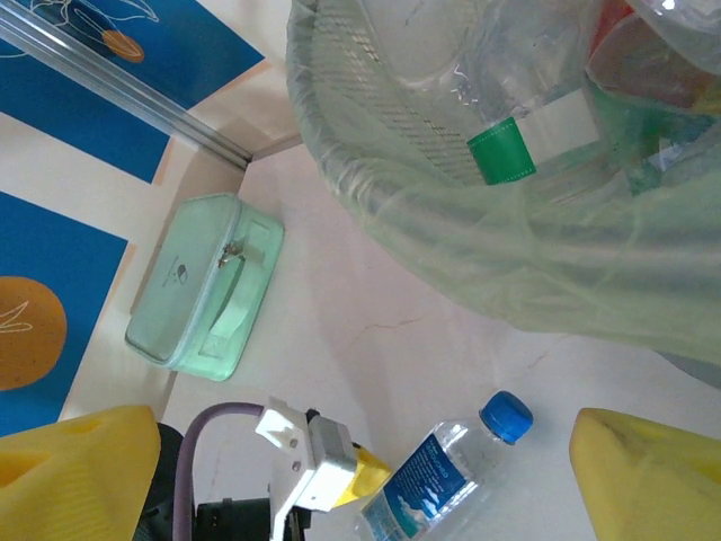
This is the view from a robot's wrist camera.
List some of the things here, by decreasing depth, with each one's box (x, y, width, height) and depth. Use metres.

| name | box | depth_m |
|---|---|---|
| mint green case | [125, 194, 159, 187] | 0.562 |
| lined mesh trash bin | [287, 0, 434, 364] | 0.048 |

